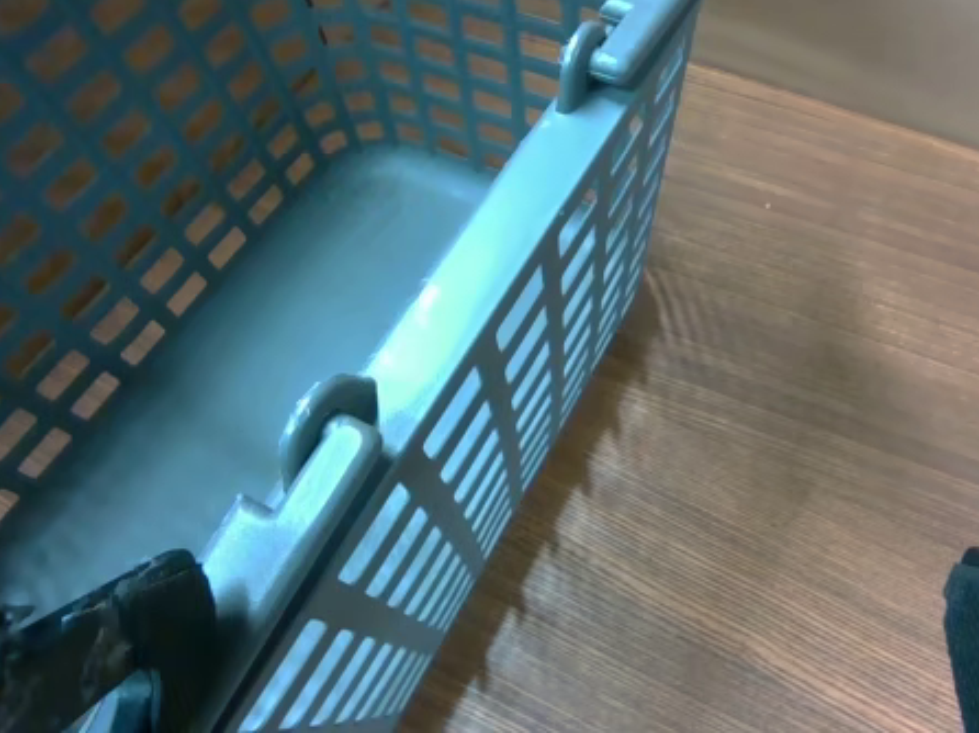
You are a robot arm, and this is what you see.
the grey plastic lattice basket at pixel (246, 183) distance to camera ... 16.8 inches
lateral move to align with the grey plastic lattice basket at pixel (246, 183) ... Left by 8.0 inches
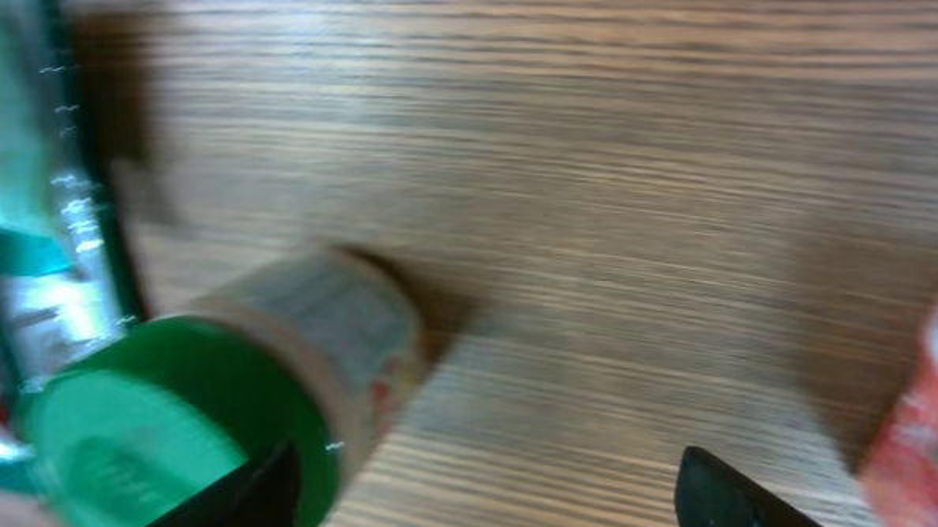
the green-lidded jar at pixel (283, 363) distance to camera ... 4.4 inches
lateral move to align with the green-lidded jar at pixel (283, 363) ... Left by 1.7 inches
